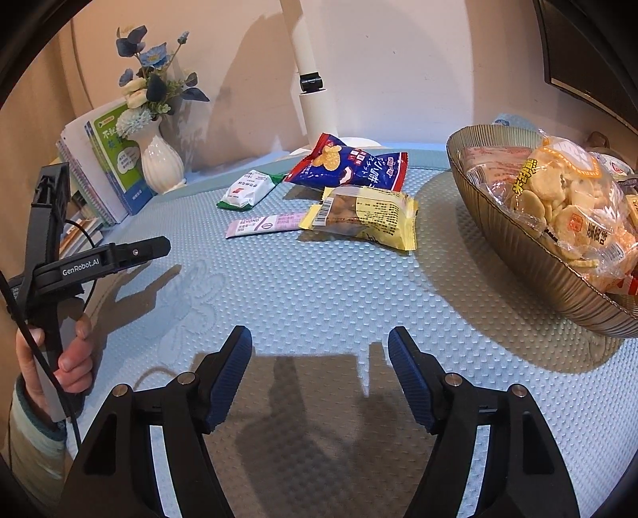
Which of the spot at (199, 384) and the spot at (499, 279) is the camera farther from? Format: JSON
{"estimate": "spot at (499, 279)"}
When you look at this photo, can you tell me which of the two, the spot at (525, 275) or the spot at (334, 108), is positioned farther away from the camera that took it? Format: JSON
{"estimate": "spot at (334, 108)"}
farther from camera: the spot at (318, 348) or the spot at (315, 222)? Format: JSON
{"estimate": "spot at (315, 222)"}
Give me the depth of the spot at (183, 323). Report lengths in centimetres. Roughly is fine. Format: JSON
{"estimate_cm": 18}
